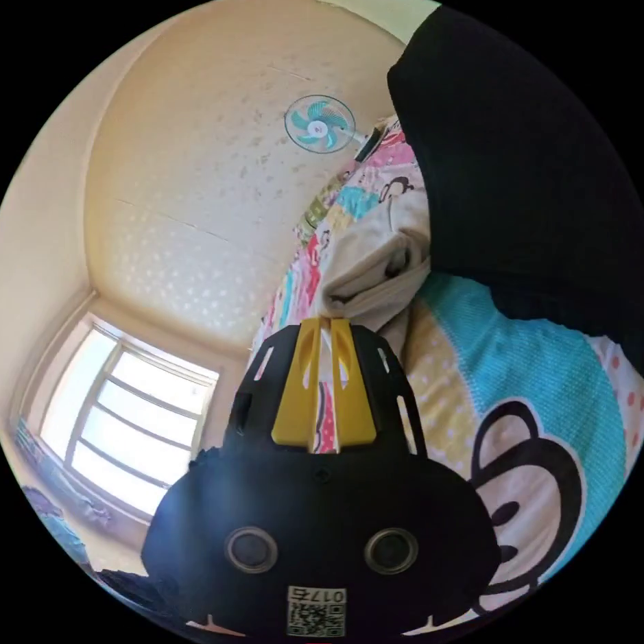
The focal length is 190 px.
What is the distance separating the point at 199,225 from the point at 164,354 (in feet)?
4.994

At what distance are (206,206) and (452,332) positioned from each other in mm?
1739

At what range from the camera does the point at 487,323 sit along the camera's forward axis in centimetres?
15.4

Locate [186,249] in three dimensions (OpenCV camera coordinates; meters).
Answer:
(-1.219, -0.654, 1.404)

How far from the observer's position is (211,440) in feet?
5.089

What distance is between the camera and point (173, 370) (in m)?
1.842

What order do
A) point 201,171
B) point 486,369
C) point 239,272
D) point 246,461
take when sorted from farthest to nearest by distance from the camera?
point 239,272 > point 201,171 > point 486,369 > point 246,461

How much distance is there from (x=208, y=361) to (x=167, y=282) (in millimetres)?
1021

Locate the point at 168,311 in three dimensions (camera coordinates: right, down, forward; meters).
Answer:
(-1.772, -0.137, 1.794)

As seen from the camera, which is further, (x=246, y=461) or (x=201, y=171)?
(x=201, y=171)

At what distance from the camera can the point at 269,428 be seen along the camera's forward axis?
0.199 ft

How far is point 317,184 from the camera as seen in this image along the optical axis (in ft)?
3.812

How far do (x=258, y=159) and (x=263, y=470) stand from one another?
1.594 meters

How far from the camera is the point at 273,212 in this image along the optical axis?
50.70 inches

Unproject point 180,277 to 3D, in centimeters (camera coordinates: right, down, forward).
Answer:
(-139.1, -44.7, 156.3)

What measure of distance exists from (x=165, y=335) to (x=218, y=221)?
1.563 m

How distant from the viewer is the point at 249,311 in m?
1.874

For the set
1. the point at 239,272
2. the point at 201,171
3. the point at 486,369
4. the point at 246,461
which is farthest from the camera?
the point at 239,272

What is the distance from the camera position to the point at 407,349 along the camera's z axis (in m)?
0.244

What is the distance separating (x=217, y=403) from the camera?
1811 millimetres

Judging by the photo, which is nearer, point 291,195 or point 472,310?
point 472,310

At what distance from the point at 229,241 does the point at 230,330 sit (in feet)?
3.366
